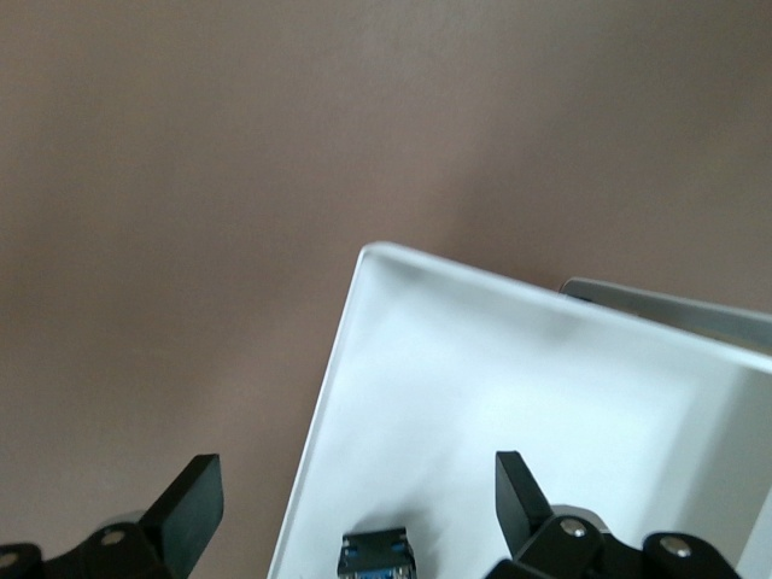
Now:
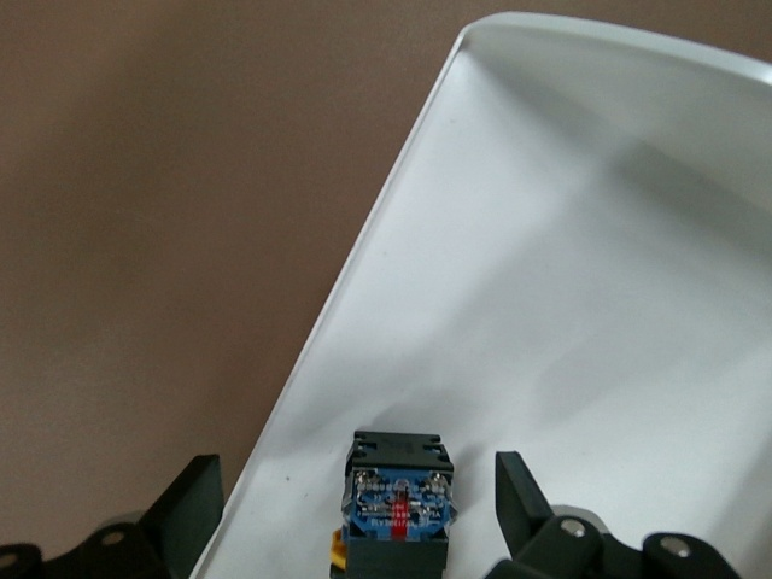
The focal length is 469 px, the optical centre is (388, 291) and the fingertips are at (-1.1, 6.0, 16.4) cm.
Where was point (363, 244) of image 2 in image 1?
[326, 394]
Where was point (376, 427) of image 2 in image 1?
[358, 530]
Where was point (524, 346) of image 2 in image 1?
[458, 453]
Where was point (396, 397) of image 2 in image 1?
[369, 507]
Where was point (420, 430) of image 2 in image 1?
[390, 526]
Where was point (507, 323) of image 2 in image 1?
[442, 439]
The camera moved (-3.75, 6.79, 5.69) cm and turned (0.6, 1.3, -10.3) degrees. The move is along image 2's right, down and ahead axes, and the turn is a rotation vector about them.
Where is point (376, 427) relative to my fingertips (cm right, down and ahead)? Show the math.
In image 1: (358, 530)
Lens distortion: small
With the camera's turn undone = (358, 530) rotated by (-0.6, -1.3, 10.3) degrees = (304, 527)
Disparity in y = 527 − 427 = 100 px
Pixels from centre = 527 − 291 = 236 px
Depth = (focal length × move down − pixels from centre × move ahead) ÷ disparity = (469 × 6.79 − 236 × 5.69) ÷ 100 = (3184.51 − 1342.84) ÷ 100 = 1841.67 ÷ 100 = 18.4 cm
Right of the camera = (x − centre x) × depth ÷ focal length = (376 − 388) × 18.4 ÷ 469 = -0.5 cm
Down from the camera = (y − centre y) × depth ÷ focal length = (427 − 291) × 18.4 ÷ 469 = 5.3 cm
From the fingertips = (right, down, depth) − fingertips = (-0.5, 5.3, 18.4) − (-1.1, 6.0, 16.4) = (0.6, -0.7, 2.0) cm
If I closed now, would that point be between the fingertips? no
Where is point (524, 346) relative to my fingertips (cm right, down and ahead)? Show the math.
In image 1: (458, 453)
Lens distortion: small
With the camera's turn undone = (458, 453) rotated by (-0.6, -1.3, 10.3) degrees = (417, 467)
Disparity in y = 467 − 346 = 121 px
Pixels from centre = 467 − 291 = 176 px
Depth = (focal length × move down − pixels from centre × move ahead) ÷ disparity = (469 × 6.79 − 176 × 5.69) ÷ 121 = (3184.51 − 1001.44) ÷ 121 = 2183.07 ÷ 121 = 18.0 cm
Right of the camera = (x − centre x) × depth ÷ focal length = (524 − 388) × 18.0 ÷ 469 = 5.2 cm
Down from the camera = (y − centre y) × depth ÷ focal length = (346 − 291) × 18.0 ÷ 469 = 2.1 cm
From the fingertips = (right, down, depth) − fingertips = (5.2, 2.1, 18.0) − (-1.1, 6.0, 16.4) = (6.3, -3.9, 1.6) cm
If I closed now, would that point be between the fingertips? no
